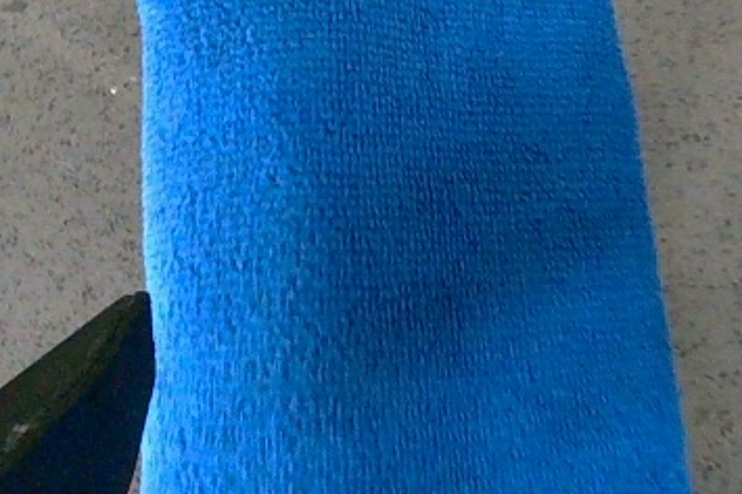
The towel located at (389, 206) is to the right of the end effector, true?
No.

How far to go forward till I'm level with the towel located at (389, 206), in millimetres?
58 millimetres from the fingertips.

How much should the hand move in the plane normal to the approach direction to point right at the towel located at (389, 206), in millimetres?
It's 12 millimetres to the left and 20 millimetres down.

